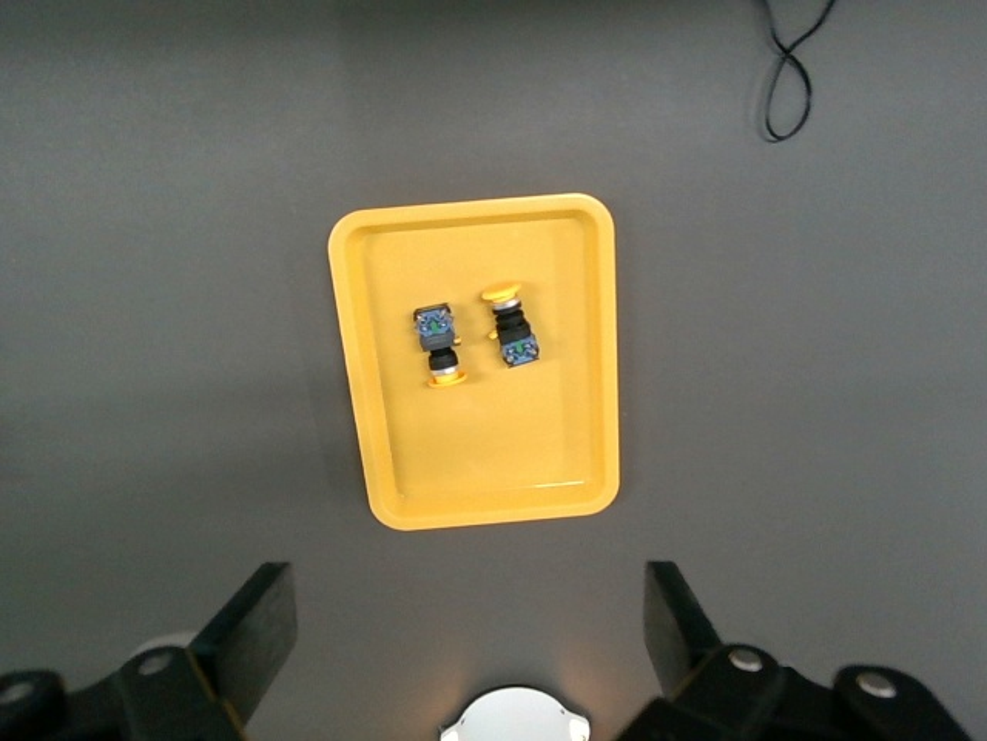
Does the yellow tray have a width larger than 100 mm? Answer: Yes
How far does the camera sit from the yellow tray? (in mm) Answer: 645
